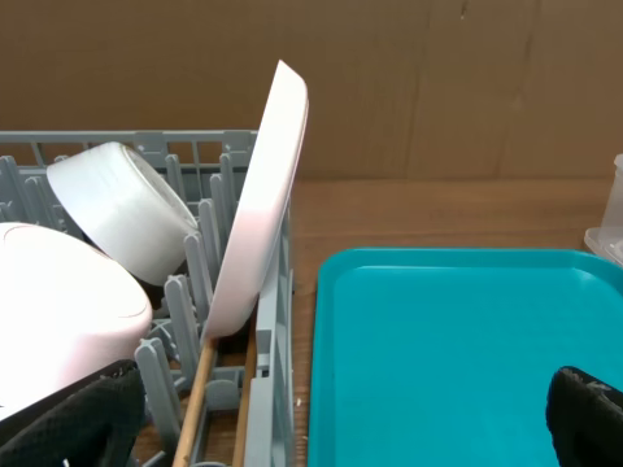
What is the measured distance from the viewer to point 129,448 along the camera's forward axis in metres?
0.093

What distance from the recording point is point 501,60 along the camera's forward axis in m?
0.534

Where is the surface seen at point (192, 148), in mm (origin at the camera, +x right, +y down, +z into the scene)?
(-131, -94, 481)

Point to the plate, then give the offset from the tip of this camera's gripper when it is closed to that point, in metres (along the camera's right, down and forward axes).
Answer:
(261, 195), offset (-0.030, -0.052, 0.100)

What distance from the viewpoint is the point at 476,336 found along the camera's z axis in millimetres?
336

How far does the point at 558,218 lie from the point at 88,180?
516 millimetres

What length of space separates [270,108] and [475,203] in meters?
0.421

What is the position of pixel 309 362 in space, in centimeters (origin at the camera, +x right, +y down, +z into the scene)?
(-0.1, 9.8, 32.2)

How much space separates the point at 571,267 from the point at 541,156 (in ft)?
0.859

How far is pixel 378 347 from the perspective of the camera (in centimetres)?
32.9

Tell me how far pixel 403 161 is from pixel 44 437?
580 millimetres

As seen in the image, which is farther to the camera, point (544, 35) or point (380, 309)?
point (544, 35)

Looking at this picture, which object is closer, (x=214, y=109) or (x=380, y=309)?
(x=380, y=309)

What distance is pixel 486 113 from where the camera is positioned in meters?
0.571

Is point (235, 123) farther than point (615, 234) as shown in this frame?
Yes

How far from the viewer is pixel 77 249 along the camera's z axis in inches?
10.50

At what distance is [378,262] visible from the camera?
16.59 inches

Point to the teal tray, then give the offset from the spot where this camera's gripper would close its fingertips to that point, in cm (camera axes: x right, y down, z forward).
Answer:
(476, 350), offset (12.4, 5.9, 22.8)

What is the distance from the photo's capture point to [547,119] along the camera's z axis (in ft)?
1.900
